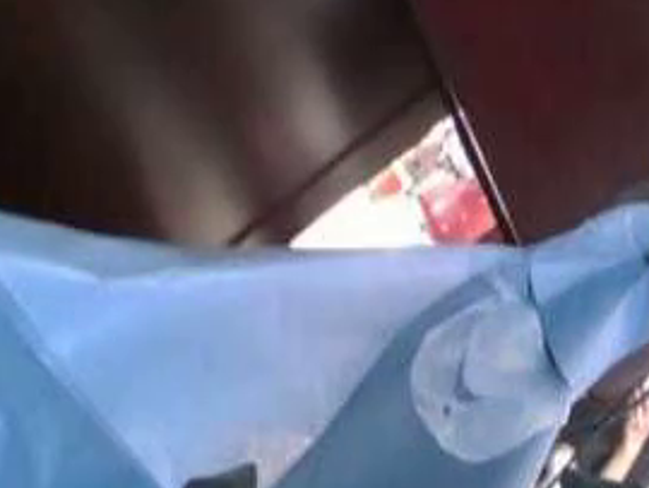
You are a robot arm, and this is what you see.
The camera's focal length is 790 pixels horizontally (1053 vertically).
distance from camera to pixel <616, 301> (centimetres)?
approximately 29.0 centimetres
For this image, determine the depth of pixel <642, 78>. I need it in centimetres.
approximately 32.1 centimetres
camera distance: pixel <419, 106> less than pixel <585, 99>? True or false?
false
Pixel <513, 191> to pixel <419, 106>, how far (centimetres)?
approximately 98.9 centimetres
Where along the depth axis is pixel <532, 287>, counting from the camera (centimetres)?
approximately 28.8 centimetres
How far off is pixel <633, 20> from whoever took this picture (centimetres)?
approximately 32.4 centimetres
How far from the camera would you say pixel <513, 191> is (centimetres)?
approximately 32.9 centimetres
